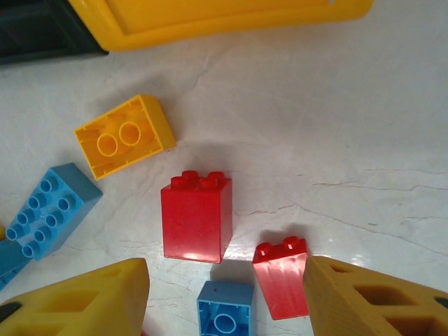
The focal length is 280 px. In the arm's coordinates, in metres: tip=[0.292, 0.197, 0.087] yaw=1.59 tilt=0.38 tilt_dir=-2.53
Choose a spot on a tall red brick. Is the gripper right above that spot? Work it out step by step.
Tall red brick: pixel (197, 219)
Spot straight below the gripper: (251, 209)
Offset right in the picture ~ -0.024 m
Offset up in the picture ~ 0.003 m
Picture right, in the arm's axes = (cos(yaw), sin(yaw)) = (cos(1.59), sin(1.59)) = (-0.019, 1.000)
Picture up, in the arm's axes = (-sin(yaw), cos(yaw)) = (-1.000, -0.019)
Move = offset right * picture right + offset up * picture up = -0.024 * (-0.019, 1.000) + 0.003 * (-1.000, -0.019) = (-0.003, -0.024) m
New position = tip + move = (0.292, 0.197) + (-0.003, -0.024) = (0.289, 0.173) m
Length of the move = sqrt((-0.003)**2 + (-0.024)**2) = 0.024 m
Lined up (within 0.02 m)? 0.024 >= 0.02, so no
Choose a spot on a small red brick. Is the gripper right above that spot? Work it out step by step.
Small red brick: pixel (281, 276)
Spot straight below the gripper: (251, 209)
Offset right in the picture ~ 0.018 m
Offset up in the picture ~ -0.033 m
Picture right, in the arm's axes = (cos(yaw), sin(yaw)) = (cos(1.59), sin(1.59)) = (-0.019, 1.000)
Picture up, in the arm's axes = (-sin(yaw), cos(yaw)) = (-1.000, -0.019)
Move = offset right * picture right + offset up * picture up = 0.018 * (-0.019, 1.000) + (-0.033) * (-1.000, -0.019) = (0.033, 0.019) m
New position = tip + move = (0.292, 0.197) + (0.033, 0.019) = (0.325, 0.216) m
Length of the move = sqrt(0.033**2 + 0.019**2) = 0.038 m
Lined up (within 0.02 m)? 0.038 >= 0.02, so no
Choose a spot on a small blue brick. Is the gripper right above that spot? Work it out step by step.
Small blue brick: pixel (224, 311)
Spot straight below the gripper: (251, 209)
Offset right in the picture ~ -0.014 m
Offset up in the picture ~ -0.056 m
Picture right, in the arm's axes = (cos(yaw), sin(yaw)) = (cos(1.59), sin(1.59)) = (-0.019, 1.000)
Picture up, in the arm's axes = (-sin(yaw), cos(yaw)) = (-1.000, -0.019)
Move = offset right * picture right + offset up * picture up = -0.014 * (-0.019, 1.000) + (-0.056) * (-1.000, -0.019) = (0.056, -0.013) m
New position = tip + move = (0.292, 0.197) + (0.056, -0.013) = (0.348, 0.184) m
Length of the move = sqrt(0.056**2 + (-0.013)**2) = 0.057 m
Lined up (within 0.02 m)? 0.057 >= 0.02, so no
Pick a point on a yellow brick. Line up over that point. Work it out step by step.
Yellow brick: pixel (127, 135)
Spot straight below the gripper: (251, 209)
Offset right in the picture ~ -0.067 m
Offset up in the picture ~ 0.045 m
Picture right, in the arm's axes = (cos(yaw), sin(yaw)) = (cos(1.59), sin(1.59)) = (-0.019, 1.000)
Picture up, in the arm's axes = (-sin(yaw), cos(yaw)) = (-1.000, -0.019)
Move = offset right * picture right + offset up * picture up = -0.067 * (-0.019, 1.000) + 0.045 * (-1.000, -0.019) = (-0.044, -0.068) m
New position = tip + move = (0.292, 0.197) + (-0.044, -0.068) = (0.248, 0.129) m
Length of the move = sqrt((-0.044)**2 + (-0.068)**2) = 0.081 m
Lined up to begin with (within 0.02 m)? 0.081 >= 0.02, so no
